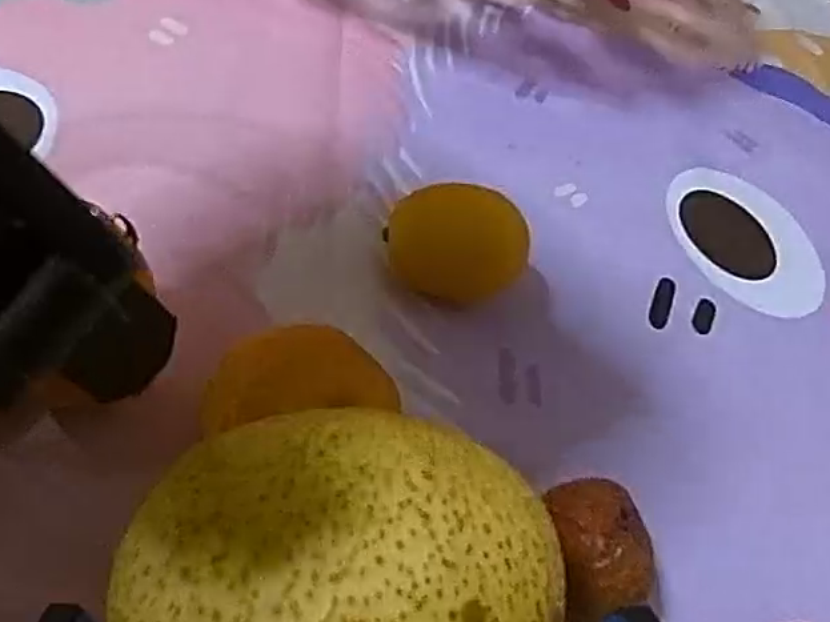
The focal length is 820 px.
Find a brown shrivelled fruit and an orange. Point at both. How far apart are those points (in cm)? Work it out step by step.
Brown shrivelled fruit: at (608, 554), depth ~ 15.9 cm
Orange: at (289, 368), depth ~ 15.9 cm
Gap in the image plane ~ 7.5 cm
Depth gap = 15.9 - 15.9 = 0.0 cm
Straight-line distance = sqrt(gap in the image plane**2 + depth gap**2) = sqrt(7.5**2 + 0.0**2) = 7.5 cm
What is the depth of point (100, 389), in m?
0.139
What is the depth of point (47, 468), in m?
0.173
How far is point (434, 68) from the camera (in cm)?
27.4
